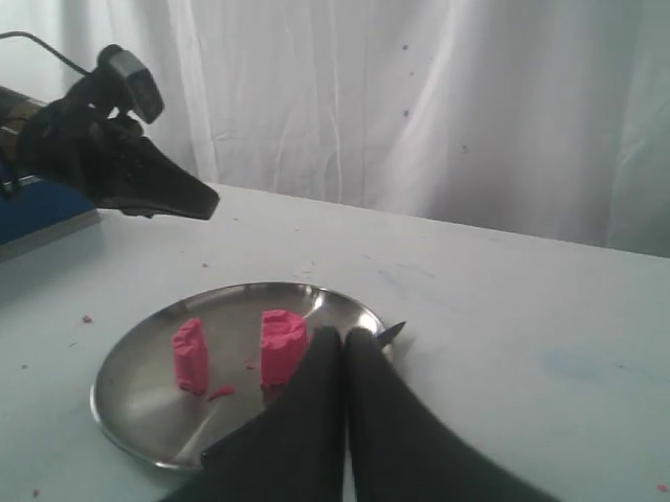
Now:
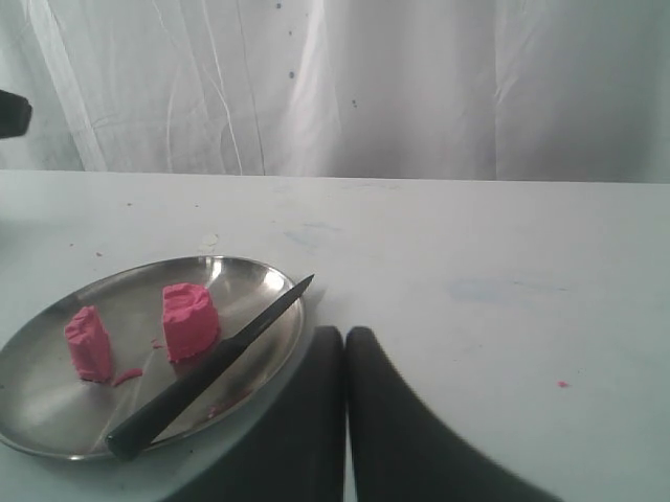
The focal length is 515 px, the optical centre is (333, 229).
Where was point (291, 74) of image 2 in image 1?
[405, 113]
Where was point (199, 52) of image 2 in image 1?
[320, 83]
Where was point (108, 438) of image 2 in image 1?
[201, 455]
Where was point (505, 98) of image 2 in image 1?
[629, 163]
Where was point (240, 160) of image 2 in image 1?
[341, 188]
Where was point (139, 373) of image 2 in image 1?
[231, 392]
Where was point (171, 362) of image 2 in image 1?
[261, 386]
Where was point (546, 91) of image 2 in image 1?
out of view
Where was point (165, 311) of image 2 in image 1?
[263, 335]
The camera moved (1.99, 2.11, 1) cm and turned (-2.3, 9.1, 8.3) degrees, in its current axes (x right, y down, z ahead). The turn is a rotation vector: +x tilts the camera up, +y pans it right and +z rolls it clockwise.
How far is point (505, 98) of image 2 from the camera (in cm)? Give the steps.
Match in image 1: (629, 163)
Lens distortion: small
Without the rotation = (629, 163) rotated by (2.3, -9.1, -8.3) degrees = (518, 114)
Parallax in y = 114 - 98 = 16 px
Pixels from centre = 114 - 229 = -115 px
Depth = (focal length · move down - pixels from centre · move ahead) / parallax = (515 · 2.11 - (-115) · 1) / 16 = (1086.65 - (-115)) / 16 = 1201.65 / 16 = 75.1 cm
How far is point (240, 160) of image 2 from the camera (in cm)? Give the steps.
Match in image 1: (341, 188)
Lens distortion: small
Without the rotation = (341, 188) rotated by (2.3, -9.1, -8.3) degrees = (251, 172)
Parallax in y = 172 - 160 = 12 px
Pixels from centre = 172 - 229 = -57 px
Depth = (focal length · move down - pixels from centre · move ahead) / parallax = (515 · 2.11 - (-57) · 1) / 12 = (1086.65 - (-57)) / 12 = 1143.65 / 12 = 95.3 cm
